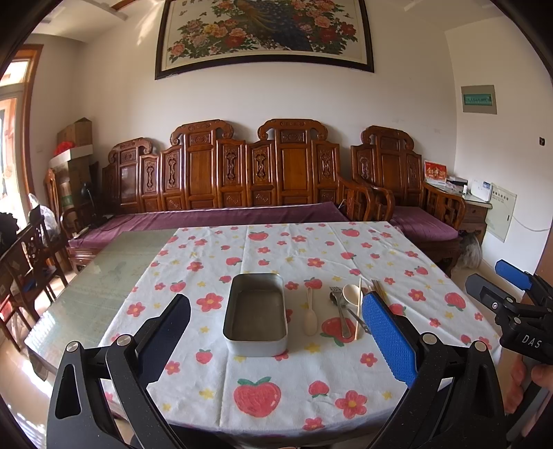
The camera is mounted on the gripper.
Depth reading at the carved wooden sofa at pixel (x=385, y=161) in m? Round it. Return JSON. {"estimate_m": 1.50}
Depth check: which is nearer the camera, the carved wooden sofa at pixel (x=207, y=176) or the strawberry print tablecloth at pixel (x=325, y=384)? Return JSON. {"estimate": "strawberry print tablecloth"}
